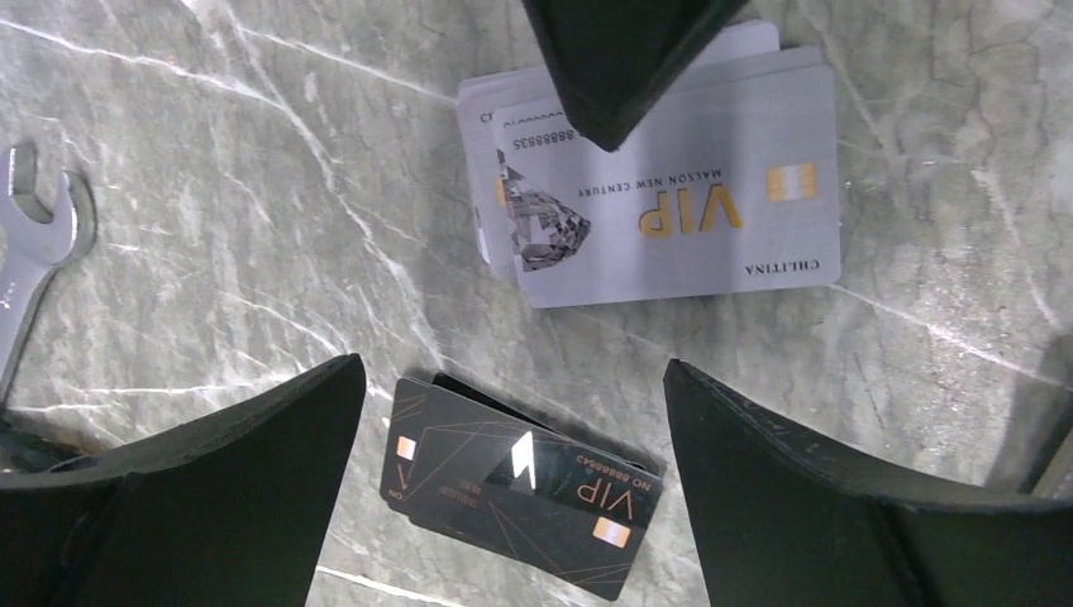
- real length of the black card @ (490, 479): 3.8 inches
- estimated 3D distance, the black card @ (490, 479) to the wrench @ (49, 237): 8.3 inches
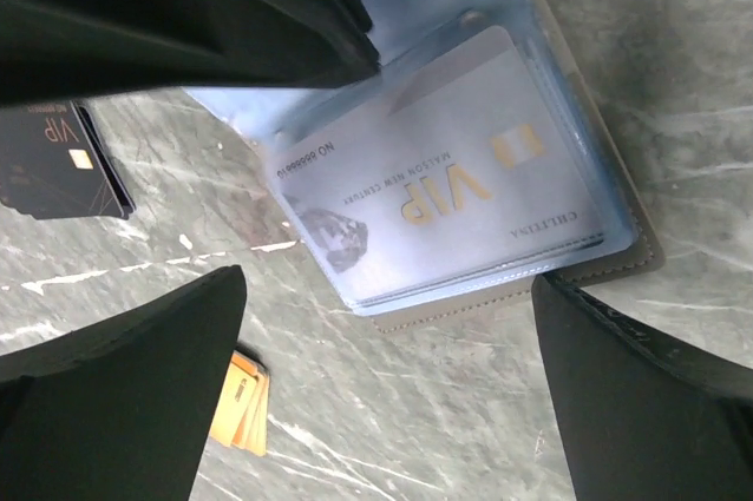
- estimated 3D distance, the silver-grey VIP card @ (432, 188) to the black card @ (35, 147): 7.5 inches
